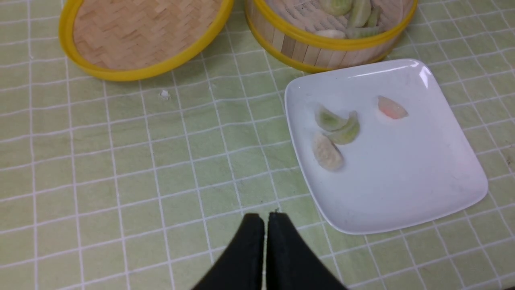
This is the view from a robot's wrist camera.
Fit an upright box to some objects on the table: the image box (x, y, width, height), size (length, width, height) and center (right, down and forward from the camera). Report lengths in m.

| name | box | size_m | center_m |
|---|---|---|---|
| white square plate | [285, 59, 203, 175] | [0.235, 0.235, 0.019] | [0.168, -0.006, 0.504] |

